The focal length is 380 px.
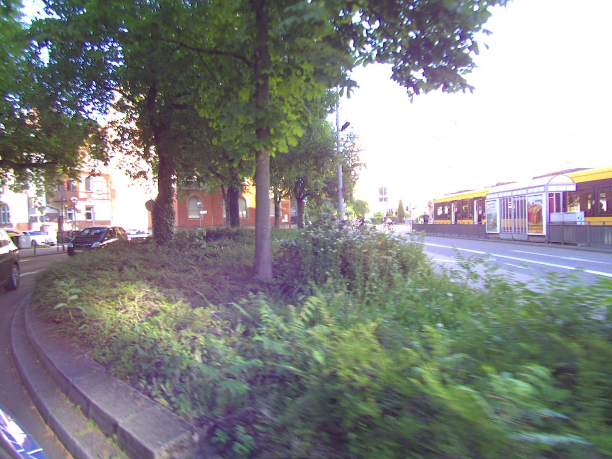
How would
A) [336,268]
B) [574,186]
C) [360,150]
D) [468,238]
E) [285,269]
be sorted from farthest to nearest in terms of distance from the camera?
1. [360,150]
2. [468,238]
3. [574,186]
4. [285,269]
5. [336,268]

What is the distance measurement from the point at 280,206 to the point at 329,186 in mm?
18870

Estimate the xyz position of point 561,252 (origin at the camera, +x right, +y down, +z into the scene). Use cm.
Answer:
(906, 78, 1353)

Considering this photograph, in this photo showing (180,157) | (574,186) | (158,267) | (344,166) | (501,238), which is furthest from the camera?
(501,238)

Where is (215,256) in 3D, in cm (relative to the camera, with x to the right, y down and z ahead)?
(-189, 55, 793)

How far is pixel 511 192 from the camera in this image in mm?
19496

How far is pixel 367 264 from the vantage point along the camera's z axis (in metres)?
5.99

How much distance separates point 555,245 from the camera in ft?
51.4

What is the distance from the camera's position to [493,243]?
1945 centimetres

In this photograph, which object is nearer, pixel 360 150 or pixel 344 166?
pixel 344 166

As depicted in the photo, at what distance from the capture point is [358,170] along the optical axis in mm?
32843

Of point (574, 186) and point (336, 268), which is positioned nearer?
point (336, 268)

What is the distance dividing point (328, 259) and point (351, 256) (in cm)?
43

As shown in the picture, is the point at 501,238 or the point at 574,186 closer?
the point at 574,186

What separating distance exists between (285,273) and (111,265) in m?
3.16

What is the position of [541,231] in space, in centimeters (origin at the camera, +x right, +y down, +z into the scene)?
(1061, 11, 1720)

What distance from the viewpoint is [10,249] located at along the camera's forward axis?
982 cm

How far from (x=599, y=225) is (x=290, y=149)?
1345cm

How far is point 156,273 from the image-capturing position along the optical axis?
6075mm

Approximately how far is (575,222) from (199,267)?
15.3 m

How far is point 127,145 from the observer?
14.7 m

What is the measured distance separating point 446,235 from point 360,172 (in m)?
9.43

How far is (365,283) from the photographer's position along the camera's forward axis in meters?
6.86
